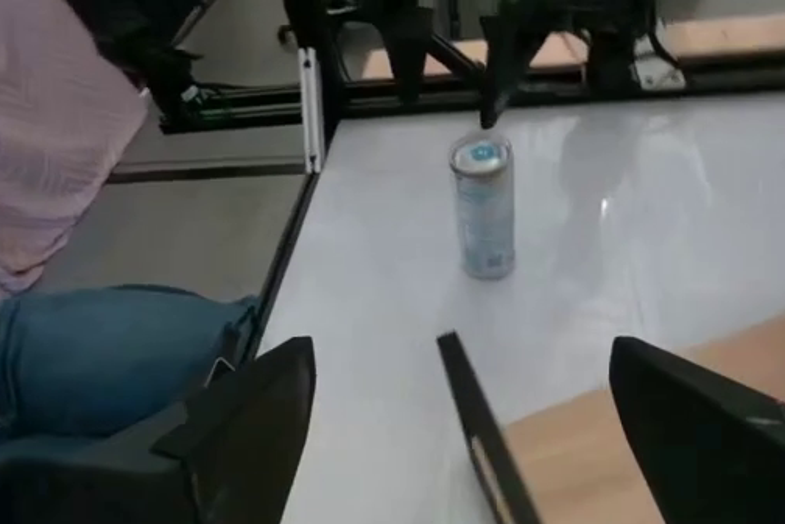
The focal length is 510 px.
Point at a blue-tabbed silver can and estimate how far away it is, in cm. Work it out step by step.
Pixel: (482, 150)
Edge pixels: (457, 206), (513, 203)
Size in the image = √((513 − 457)² + (206 − 203)²) = 56 px
Actual size ≈ 4.7 cm
Distance from the camera = focal length × actual size / size in the image = 510 × 4.7 / 56 = 42.8 cm
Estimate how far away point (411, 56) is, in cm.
36.2
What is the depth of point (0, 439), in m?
0.60
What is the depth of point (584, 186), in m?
0.55
